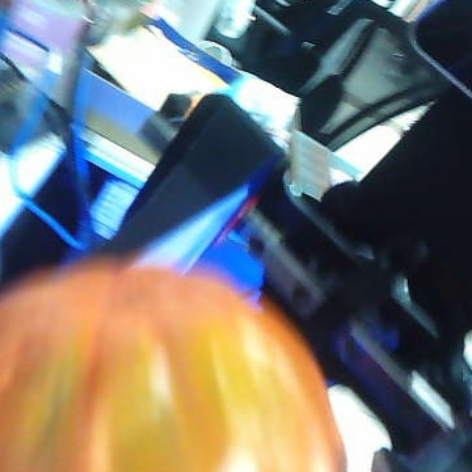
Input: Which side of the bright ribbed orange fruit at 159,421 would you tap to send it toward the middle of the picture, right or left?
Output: left
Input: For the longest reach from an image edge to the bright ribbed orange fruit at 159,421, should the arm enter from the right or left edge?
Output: right
